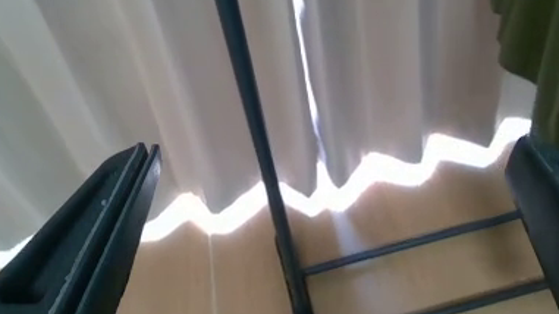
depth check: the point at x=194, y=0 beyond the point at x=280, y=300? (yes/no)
no
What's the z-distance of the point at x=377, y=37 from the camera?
roughly 78.8 centimetres
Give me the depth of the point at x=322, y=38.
roughly 76.7 centimetres
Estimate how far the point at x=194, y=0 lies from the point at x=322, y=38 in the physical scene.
roughly 20.4 centimetres
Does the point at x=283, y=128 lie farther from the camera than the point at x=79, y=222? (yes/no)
yes
